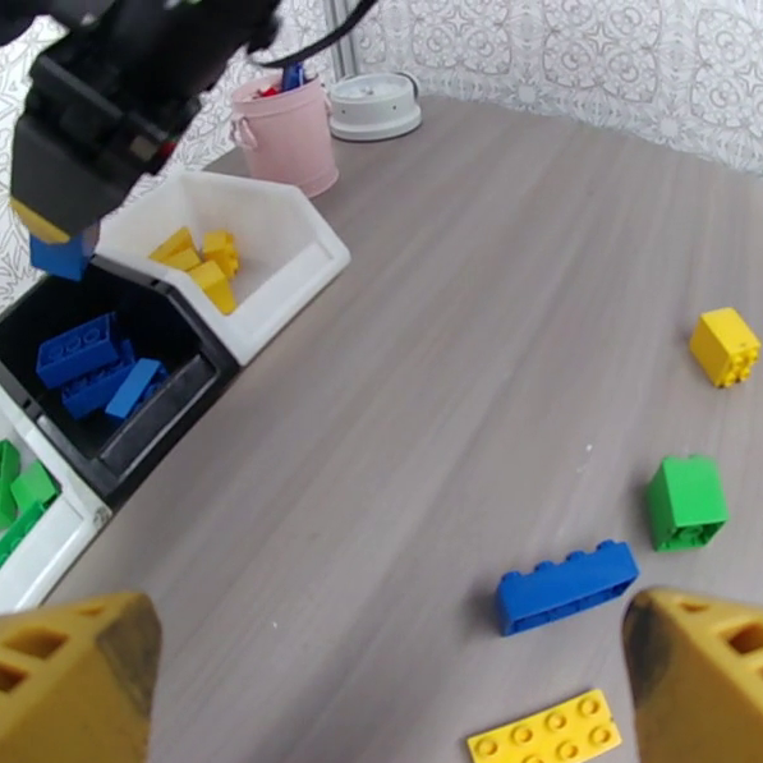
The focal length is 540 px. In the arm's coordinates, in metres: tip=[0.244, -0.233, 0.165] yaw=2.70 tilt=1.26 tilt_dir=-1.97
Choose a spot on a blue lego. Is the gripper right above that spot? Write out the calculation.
Blue lego: at (555, 592)
Going straight down, the gripper lands at: (427, 720)
Gap right in the picture ≈ 0.059 m
Gap up in the picture ≈ 0.048 m
Picture right, in the arm's axes = (cos(yaw), sin(yaw)) = (cos(2.70), sin(2.70)) = (-0.904, 0.427)
Picture up, in the arm's axes = (-sin(yaw), cos(yaw)) = (-0.427, -0.904)
Move = gap right × picture right + gap up × picture up = 0.059 × (-0.904, 0.427) + 0.048 × (-0.427, -0.904) = (-0.074, -0.018) m
Target = tip + move = (0.244, -0.233) + (-0.074, -0.018) = (0.170, -0.251) m
Distance to move = √((-0.074)² + (-0.018)²) = 0.076 m
Lined up (within 0.02 m)? 0.076 ≥ 0.02, so no
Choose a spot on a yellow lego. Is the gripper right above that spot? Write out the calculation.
Yellow lego: at (726, 346)
Going straight down, the gripper lands at: (427, 720)
Gap right in the picture ≈ 0.203 m
Gap up in the picture ≈ 0.178 m
Picture right, in the arm's axes = (cos(yaw), sin(yaw)) = (cos(2.70), sin(2.70)) = (-0.904, 0.427)
Picture up, in the arm's axes = (-sin(yaw), cos(yaw)) = (-0.427, -0.904)
Move = gap right × picture right + gap up × picture up = 0.203 × (-0.904, 0.427) + 0.178 × (-0.427, -0.904) = (-0.260, -0.074) m
Target = tip + move = (0.244, -0.233) + (-0.260, -0.074) = (-0.016, -0.307) m
Distance to move = √((-0.260)² + (-0.074)²) = 0.270 m
Lined up (within 0.02 m)? 0.270 ≥ 0.02, so no
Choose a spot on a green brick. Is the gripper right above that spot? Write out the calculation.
Green brick: at (686, 502)
Going straight down, the gripper lands at: (427, 720)
Gap right in the picture ≈ 0.134 m
Gap up in the picture ≈ 0.081 m
Picture right, in the arm's axes = (cos(yaw), sin(yaw)) = (cos(2.70), sin(2.70)) = (-0.904, 0.427)
Picture up, in the arm's axes = (-sin(yaw), cos(yaw)) = (-0.427, -0.904)
Move = gap right × picture right + gap up × picture up = 0.134 × (-0.904, 0.427) + 0.081 × (-0.427, -0.904) = (-0.156, -0.016) m
Target = tip + move = (0.244, -0.233) + (-0.156, -0.016) = (0.088, -0.249) m
Distance to move = √((-0.156)² + (-0.016)²) = 0.157 m
Lined up (within 0.02 m)? 0.157 ≥ 0.02, so no
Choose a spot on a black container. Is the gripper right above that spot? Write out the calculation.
Black container: at (111, 454)
Going straight down, the gripper lands at: (427, 720)
Gap right in the picture ≈ -0.167 m
Gap up in the picture ≈ 0.128 m
Picture right, in the arm's axes = (cos(yaw), sin(yaw)) = (cos(2.70), sin(2.70)) = (-0.904, 0.427)
Picture up, in the arm's axes = (-sin(yaw), cos(yaw)) = (-0.427, -0.904)
Move = gap right × picture right + gap up × picture up = -0.167 × (-0.904, 0.427) + 0.128 × (-0.427, -0.904) = (0.096, -0.187) m
Target = tip + move = (0.244, -0.233) + (0.096, -0.187) = (0.340, -0.420) m
Distance to move = √(0.096² + (-0.187)²) = 0.210 m
Lined up (within 0.02 m)? 0.210 ≥ 0.02, so no
